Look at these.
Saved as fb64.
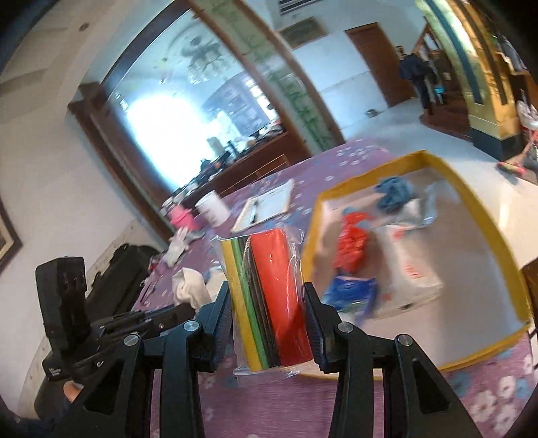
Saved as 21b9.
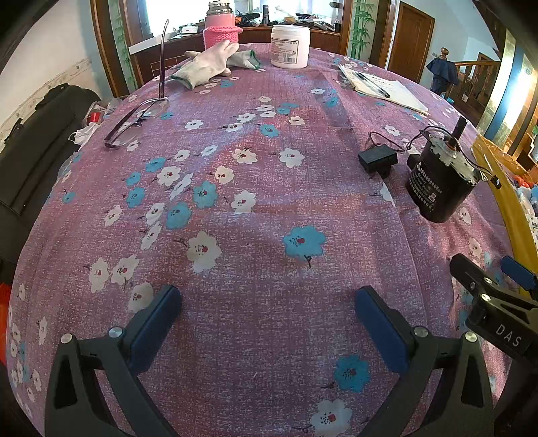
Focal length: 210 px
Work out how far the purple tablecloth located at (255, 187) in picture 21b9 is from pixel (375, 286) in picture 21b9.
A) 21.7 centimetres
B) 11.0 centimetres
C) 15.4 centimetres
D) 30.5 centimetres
B
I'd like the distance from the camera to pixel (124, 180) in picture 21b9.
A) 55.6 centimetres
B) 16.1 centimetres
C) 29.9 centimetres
B
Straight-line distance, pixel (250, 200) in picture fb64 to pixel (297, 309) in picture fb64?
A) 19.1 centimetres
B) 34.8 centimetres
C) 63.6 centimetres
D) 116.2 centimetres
C
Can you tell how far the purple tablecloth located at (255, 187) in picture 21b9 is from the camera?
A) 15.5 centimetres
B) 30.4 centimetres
A
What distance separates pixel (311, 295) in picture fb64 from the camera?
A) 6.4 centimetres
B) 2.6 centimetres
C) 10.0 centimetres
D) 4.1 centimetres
C
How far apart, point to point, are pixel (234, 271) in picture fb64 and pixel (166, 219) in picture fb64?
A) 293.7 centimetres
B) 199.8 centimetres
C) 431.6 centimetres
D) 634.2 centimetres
B
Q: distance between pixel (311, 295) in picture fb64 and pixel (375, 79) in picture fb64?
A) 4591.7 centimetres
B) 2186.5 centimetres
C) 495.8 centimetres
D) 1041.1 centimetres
C
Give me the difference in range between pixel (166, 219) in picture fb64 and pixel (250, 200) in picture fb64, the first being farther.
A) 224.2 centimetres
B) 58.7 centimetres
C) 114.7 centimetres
C
